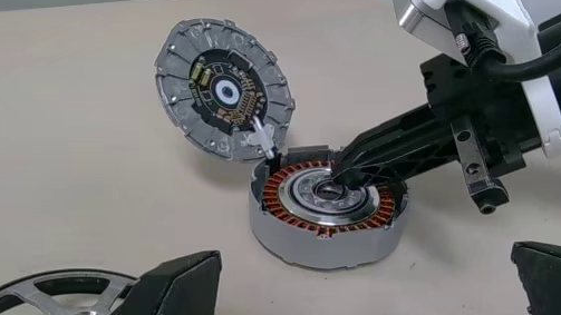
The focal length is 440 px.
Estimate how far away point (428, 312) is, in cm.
20.9
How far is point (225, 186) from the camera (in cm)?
26.6
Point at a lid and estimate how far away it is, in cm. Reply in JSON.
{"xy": [222, 86], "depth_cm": 25.1}
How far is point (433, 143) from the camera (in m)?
0.209
